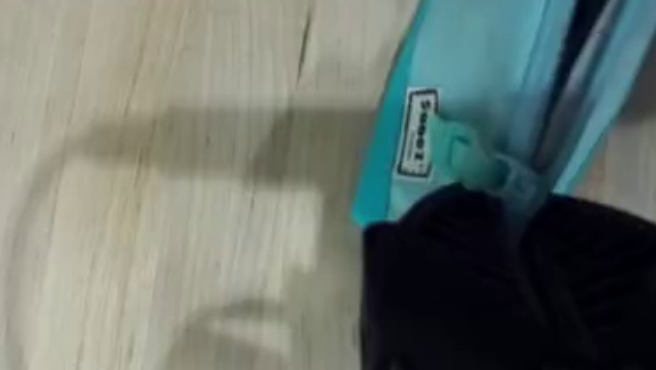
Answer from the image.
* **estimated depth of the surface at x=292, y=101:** 275mm
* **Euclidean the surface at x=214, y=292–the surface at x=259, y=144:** 65mm
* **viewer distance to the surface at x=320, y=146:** 275mm
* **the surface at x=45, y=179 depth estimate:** 273mm
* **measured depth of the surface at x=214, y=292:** 272mm
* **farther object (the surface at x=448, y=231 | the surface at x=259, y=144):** The surface at x=259, y=144
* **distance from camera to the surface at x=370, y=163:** 263mm
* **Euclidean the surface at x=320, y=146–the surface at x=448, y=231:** 120mm
